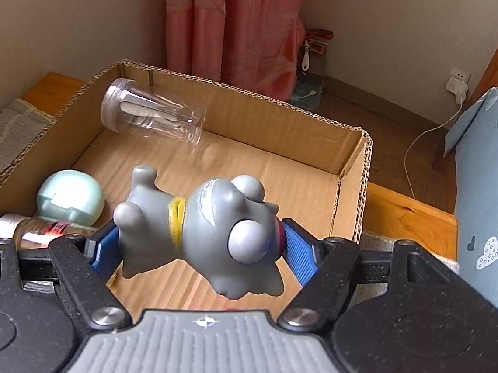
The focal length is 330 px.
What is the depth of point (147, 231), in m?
0.118
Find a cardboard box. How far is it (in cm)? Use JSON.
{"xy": [309, 161], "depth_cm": 30.2}
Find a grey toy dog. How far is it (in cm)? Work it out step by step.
Position in the image: (229, 234)
Edges: (116, 225), (284, 241)
Apparent size = sqrt((284 - 116)^2 + (241 - 225)^2) = 169 px
Physical size ≈ 6.1 cm
Distance = focal length * physical size / apparent size = 330 * 6.1 / 169 = 11.9 cm
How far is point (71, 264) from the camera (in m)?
0.080
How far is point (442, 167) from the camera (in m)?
0.922
